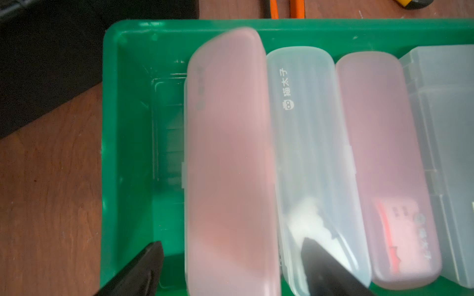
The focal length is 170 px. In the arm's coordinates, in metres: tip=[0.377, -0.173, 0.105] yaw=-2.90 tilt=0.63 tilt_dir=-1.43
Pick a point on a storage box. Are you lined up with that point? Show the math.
Storage box: pixel (148, 48)
Where the gripper would land if lowered straight down: (230, 227)
Gap right in the picture ≈ -0.073 m
Gap up in the picture ≈ 0.145 m
Picture right, in the arm's axes = (cos(yaw), sin(yaw)) = (cos(-2.90), sin(-2.90)) = (-0.971, -0.239)
Picture up, in the arm's axes = (-sin(yaw), cos(yaw)) = (0.239, -0.971)
Move = gap right × picture right + gap up × picture up = -0.073 × (-0.971, -0.239) + 0.145 × (0.239, -0.971) = (0.106, -0.123) m
Goal = tip + move = (0.377, -0.173) + (0.106, -0.123) = (0.483, -0.296) m
Distance to move = √(0.106² + (-0.123)²) = 0.162 m
Lined up (within 0.02 m)? 0.162 ≥ 0.02, so no
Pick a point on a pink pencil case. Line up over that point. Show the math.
Pink pencil case: pixel (399, 222)
Where the gripper would land if lowered straight down: (230, 227)
Gap right in the picture ≈ 0.158 m
Gap up in the picture ≈ -0.002 m
Picture right, in the arm's axes = (cos(yaw), sin(yaw)) = (cos(-2.90), sin(-2.90)) = (-0.971, -0.239)
Picture up, in the arm's axes = (-sin(yaw), cos(yaw)) = (0.239, -0.971)
Move = gap right × picture right + gap up × picture up = 0.158 × (-0.971, -0.239) + (-0.002) × (0.239, -0.971) = (-0.154, -0.036) m
Goal = tip + move = (0.377, -0.173) + (-0.154, -0.036) = (0.223, -0.209) m
Distance to move = √((-0.154)² + (-0.036)²) = 0.158 m
Already lined up (within 0.02 m)? 0.158 ≥ 0.02, so no
